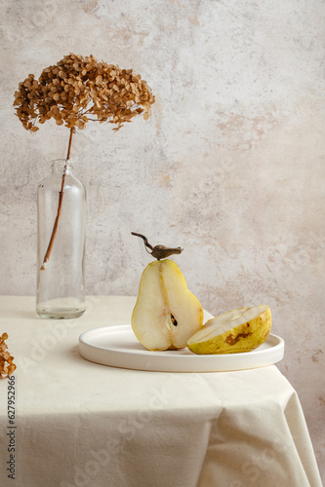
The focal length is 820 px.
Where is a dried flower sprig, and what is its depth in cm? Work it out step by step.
Location: (80, 102)
Opposite edges: (27, 130), (131, 69)
Size in pixels = √((131 - 27)² + (130 - 69)²) = 121 px
Actual size ≈ 13.7 cm
Depth = focal length · actual size / size in pixels = 820 · 13.7 / 121 = 92.8 cm
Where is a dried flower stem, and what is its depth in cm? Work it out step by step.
Location: (59, 206)
Opposite edges: (44, 270), (73, 127)
Size in pixels = √((73 - 44)² + (270 - 127)²) = 146 px
Actual size ≈ 17.4 cm
Depth = focal length · actual size / size in pixels = 820 · 17.4 / 146 = 97.7 cm
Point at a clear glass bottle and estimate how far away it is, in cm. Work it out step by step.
Location: (63, 243)
Opposite edges: (60, 317), (61, 159)
Size in pixels = √((61 - 60)² + (317 - 159)²) = 158 px
Actual size ≈ 18.8 cm
Depth = focal length · actual size / size in pixels = 820 · 18.8 / 158 = 97.6 cm
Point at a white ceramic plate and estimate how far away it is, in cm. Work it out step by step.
Location: (169, 359)
Opposite edges: (79, 348), (280, 359)
Size in pixels = √((280 - 79)² + (359 - 348)²) = 201 px
Actual size ≈ 18.4 cm
Depth = focal length · actual size / size in pixels = 820 · 18.4 / 201 = 75.1 cm
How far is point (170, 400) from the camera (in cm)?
67.9
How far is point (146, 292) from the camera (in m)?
0.796
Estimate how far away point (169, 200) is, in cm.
128.4
